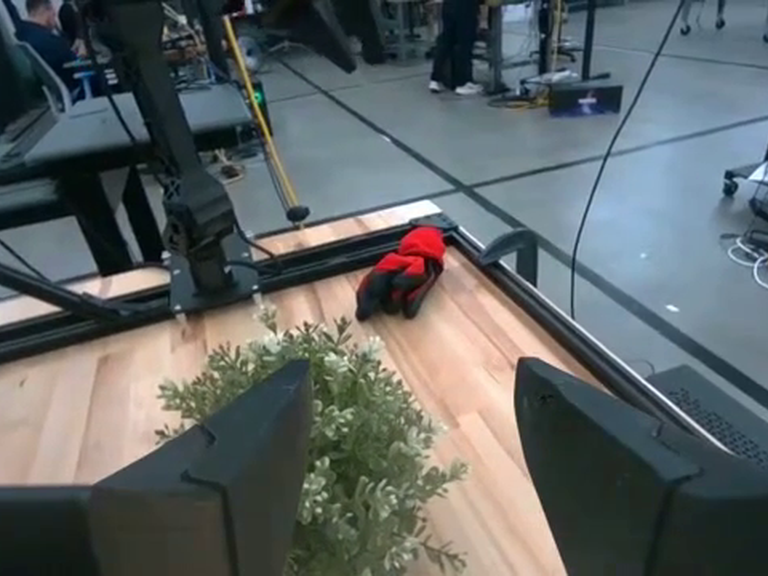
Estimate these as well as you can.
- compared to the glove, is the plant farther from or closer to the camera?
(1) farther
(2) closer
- (2)
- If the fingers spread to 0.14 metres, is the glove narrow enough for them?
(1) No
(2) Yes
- (2)
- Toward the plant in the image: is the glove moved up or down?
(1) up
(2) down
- (2)
